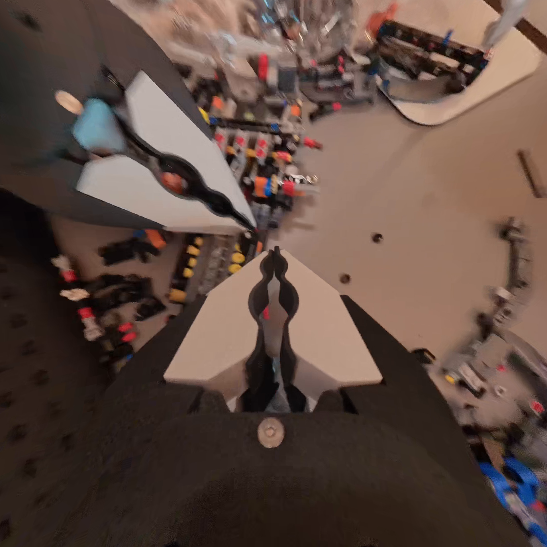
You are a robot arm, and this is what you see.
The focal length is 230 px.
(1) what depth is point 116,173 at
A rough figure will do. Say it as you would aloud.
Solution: Eleven centimetres.
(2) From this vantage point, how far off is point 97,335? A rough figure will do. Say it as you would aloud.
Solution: Sixteen centimetres.
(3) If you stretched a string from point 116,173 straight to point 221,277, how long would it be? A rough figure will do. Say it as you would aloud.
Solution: Eight centimetres.
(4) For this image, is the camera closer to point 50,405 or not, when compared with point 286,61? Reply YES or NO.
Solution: YES.
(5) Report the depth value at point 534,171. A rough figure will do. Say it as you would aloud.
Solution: Twenty centimetres.
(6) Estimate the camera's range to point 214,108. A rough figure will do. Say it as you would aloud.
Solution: Nineteen centimetres.
